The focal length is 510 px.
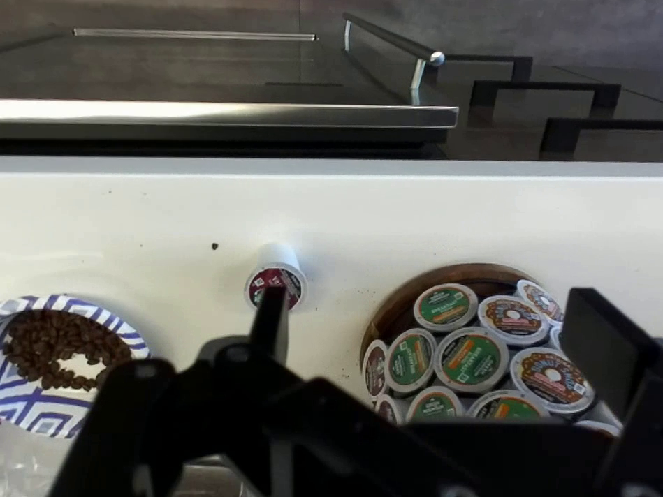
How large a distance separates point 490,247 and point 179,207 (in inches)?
10.20

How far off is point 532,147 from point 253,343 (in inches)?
19.29

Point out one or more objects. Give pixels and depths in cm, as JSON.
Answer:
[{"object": "green lid", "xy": [471, 360], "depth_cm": 34.6}, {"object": "rack", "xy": [397, 313], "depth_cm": 43.9}, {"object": "coffee pod", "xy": [277, 262], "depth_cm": 38.1}, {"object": "tabletop", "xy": [645, 228], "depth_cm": 44.6}]

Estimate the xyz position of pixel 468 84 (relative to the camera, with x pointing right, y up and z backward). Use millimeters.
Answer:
(227, 272, -855)

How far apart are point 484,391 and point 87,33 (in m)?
1.008

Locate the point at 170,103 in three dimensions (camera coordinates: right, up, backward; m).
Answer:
(-0.130, 0.117, -0.412)

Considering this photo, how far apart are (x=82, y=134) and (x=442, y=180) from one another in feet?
0.965

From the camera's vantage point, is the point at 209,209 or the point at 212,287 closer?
the point at 209,209

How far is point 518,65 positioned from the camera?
3.238 ft

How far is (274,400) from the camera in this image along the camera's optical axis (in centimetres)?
9.2

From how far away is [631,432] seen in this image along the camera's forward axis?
0.084m

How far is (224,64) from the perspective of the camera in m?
1.068

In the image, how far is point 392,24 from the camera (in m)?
1.147

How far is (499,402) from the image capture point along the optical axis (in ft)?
0.999

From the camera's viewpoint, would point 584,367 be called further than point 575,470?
Yes

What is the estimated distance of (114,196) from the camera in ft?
1.269

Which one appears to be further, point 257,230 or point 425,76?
point 425,76

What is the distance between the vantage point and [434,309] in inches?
15.93
